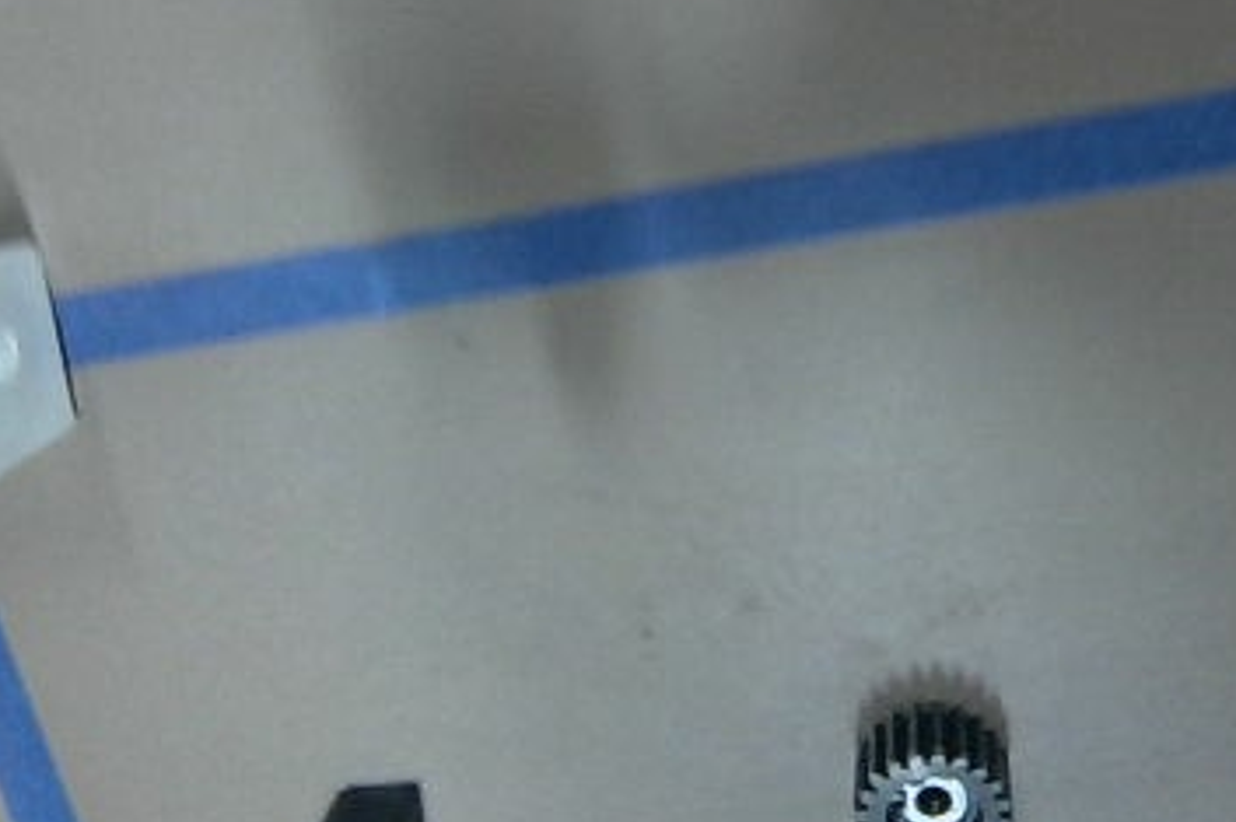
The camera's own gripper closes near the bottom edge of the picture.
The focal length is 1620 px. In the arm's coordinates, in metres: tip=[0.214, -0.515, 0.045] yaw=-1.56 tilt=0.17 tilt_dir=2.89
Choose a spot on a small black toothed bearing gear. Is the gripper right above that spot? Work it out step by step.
Small black toothed bearing gear: pixel (929, 757)
Going straight down, the gripper lands at: (901, 538)
Gap right in the image ≈ 0.004 m
Gap up in the image ≈ -0.029 m
Image right, in the arm's axes = (cos(yaw), sin(yaw)) = (cos(-1.56), sin(-1.56)) = (0.011, -1.000)
Image up, in the arm's axes = (-sin(yaw), cos(yaw)) = (1.000, 0.011)
Move = gap right × image right + gap up × image up = 0.004 × (0.011, -1.000) + (-0.029) × (1.000, 0.011) = (-0.029, -0.004) m
Goal = tip + move = (0.214, -0.515) + (-0.029, -0.004) = (0.185, -0.519) m
Distance to move = √((-0.029)² + (-0.004)²) = 0.029 m
Lined up (within 0.02 m)? 0.029 ≥ 0.02, so no
